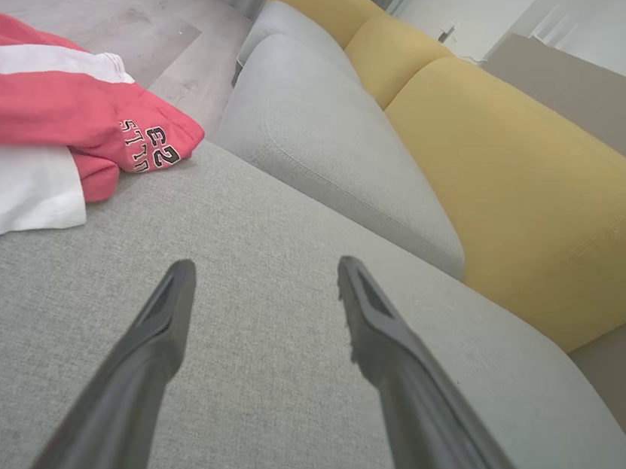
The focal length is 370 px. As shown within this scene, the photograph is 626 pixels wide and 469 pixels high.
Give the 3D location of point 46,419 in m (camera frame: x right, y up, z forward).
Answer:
(-0.115, -0.081, 0.142)

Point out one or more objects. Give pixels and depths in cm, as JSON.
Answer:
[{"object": "yellow cushion", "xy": [536, 190], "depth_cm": 86.6}]

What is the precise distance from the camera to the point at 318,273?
13.31 inches

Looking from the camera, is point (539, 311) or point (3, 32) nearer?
point (3, 32)

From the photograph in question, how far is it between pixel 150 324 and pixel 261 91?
0.858m

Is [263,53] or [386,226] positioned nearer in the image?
[386,226]

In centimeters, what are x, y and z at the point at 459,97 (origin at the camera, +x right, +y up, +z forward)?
(48.2, 45.7, 129.0)

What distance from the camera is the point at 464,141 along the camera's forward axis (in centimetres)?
114.9

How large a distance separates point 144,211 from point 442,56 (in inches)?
67.15

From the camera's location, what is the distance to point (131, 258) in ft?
0.731

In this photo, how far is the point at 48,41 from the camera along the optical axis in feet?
0.953

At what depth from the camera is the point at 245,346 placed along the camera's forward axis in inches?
9.17

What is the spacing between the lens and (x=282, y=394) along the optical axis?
0.226m

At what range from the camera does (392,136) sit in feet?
3.949

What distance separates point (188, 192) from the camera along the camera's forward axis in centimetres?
30.7

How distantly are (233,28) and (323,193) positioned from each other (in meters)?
2.517

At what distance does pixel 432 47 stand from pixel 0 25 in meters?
1.757

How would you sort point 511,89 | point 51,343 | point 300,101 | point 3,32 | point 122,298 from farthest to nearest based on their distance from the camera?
point 511,89
point 300,101
point 3,32
point 122,298
point 51,343
